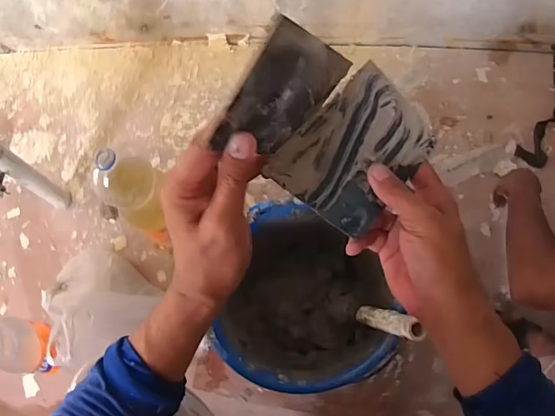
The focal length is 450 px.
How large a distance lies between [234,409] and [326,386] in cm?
33.0

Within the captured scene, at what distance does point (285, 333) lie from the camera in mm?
700

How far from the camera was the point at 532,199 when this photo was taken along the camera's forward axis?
61.0cm

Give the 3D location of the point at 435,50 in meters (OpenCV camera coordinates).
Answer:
(0.375, -0.359, 0.972)

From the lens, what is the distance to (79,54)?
1.08m

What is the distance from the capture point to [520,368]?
324 mm

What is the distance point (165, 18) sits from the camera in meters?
0.95

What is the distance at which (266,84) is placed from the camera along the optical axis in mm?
284

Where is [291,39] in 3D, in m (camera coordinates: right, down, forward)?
(0.009, -0.105, 0.269)

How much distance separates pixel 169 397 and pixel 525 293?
1.364 feet

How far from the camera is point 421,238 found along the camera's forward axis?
339 millimetres

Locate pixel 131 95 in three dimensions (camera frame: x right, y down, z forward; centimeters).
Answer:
(-34.4, -25.4, 99.9)

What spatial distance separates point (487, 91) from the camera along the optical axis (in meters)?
0.91

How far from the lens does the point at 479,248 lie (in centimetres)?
82.8
